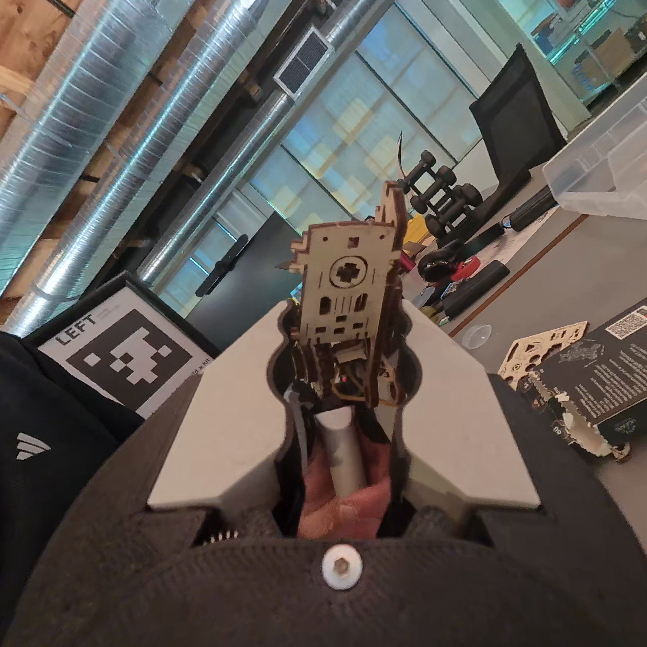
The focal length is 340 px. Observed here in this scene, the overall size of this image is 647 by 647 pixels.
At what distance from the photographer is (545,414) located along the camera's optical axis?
24.2cm

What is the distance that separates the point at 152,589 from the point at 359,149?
538.8cm

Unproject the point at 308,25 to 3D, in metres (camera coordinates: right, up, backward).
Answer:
(-0.129, 3.426, -4.044)

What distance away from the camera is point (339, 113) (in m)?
4.717

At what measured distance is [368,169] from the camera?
15.898 feet

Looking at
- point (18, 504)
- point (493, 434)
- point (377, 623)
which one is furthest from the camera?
point (18, 504)

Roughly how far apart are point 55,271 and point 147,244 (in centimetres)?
159.5

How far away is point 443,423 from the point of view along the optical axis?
7.5cm

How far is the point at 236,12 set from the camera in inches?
107.41

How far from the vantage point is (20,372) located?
1.114 ft

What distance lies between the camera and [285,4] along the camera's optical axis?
293.0cm

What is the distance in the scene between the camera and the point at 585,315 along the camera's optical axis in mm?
334

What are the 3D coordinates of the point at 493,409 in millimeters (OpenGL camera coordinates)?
(42, -21, -78)

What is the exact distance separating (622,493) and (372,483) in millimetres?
153

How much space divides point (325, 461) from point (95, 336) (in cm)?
62.7

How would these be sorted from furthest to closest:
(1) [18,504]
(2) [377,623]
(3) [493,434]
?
(1) [18,504], (3) [493,434], (2) [377,623]

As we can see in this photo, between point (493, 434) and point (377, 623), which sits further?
point (493, 434)

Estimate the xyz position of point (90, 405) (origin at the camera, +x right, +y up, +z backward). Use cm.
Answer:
(-25.2, -9.3, -38.9)

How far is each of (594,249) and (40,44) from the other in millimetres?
3628

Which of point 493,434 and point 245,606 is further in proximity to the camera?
point 493,434

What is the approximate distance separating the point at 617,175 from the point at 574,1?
535.6 cm

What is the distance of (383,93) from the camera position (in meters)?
4.573
